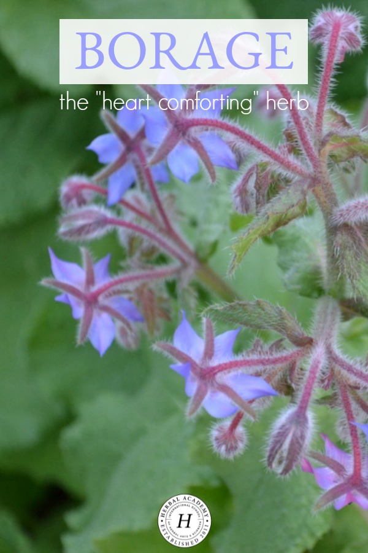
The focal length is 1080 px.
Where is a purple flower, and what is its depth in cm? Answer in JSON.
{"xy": [207, 373], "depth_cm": 21.8}
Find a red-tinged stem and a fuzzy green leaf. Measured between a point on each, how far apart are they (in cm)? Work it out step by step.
Red-tinged stem: at (251, 143), depth ≈ 22.2 cm
Fuzzy green leaf: at (270, 220), depth ≈ 21.5 cm
Offset in the image plane ≈ 1.7 cm
Depth offset = 22.2 - 21.5 = 0.7 cm
Total distance = √(offset in the image plane² + depth offset²) = √(1.7² + 0.7²) = 1.8 cm
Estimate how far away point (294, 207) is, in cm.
21.7
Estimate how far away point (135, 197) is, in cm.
28.2
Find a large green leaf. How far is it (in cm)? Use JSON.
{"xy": [260, 318], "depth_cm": 22.6}
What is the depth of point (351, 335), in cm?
29.1
